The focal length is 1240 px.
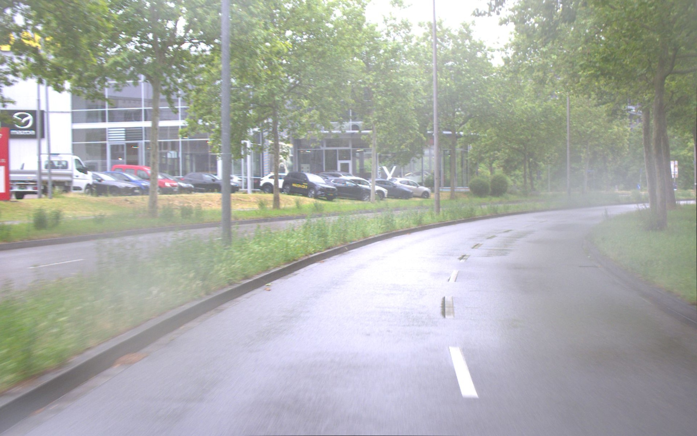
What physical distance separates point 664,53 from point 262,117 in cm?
3168

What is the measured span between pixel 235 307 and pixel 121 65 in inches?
1064

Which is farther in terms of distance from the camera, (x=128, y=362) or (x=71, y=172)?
(x=71, y=172)

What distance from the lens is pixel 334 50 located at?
5830 centimetres

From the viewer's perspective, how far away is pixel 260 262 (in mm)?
20331

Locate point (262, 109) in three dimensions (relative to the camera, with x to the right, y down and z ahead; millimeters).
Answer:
(-4151, -5138, 61915)

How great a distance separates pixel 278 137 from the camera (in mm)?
64634

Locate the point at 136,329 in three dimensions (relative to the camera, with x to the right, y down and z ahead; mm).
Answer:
(-2038, 1120, 12094)

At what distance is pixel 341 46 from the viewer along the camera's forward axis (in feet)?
197

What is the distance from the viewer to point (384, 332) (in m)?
13.9

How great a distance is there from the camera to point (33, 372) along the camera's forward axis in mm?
8830

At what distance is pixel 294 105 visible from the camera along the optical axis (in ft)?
192

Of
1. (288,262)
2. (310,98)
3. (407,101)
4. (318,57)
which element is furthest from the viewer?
(407,101)

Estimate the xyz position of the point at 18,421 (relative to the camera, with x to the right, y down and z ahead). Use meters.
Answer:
(-2.09, 1.32, 7.94)

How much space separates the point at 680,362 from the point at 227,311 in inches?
247

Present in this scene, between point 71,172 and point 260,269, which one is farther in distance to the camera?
point 71,172

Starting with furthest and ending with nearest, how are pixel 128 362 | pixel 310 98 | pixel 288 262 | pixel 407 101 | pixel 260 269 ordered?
pixel 407 101, pixel 310 98, pixel 288 262, pixel 260 269, pixel 128 362

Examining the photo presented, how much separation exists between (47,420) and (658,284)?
13756mm

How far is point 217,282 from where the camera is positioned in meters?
16.3

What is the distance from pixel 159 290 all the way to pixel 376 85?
59.1 meters

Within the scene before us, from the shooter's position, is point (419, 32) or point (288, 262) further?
point (419, 32)

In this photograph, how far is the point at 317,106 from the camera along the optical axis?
66.4 metres

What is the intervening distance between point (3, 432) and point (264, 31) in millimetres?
38455
